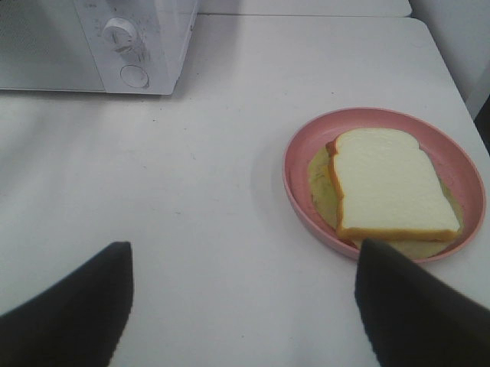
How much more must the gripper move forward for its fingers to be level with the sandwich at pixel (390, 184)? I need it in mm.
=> 240mm
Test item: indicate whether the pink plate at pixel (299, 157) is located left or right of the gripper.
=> right
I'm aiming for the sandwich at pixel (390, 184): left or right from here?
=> right
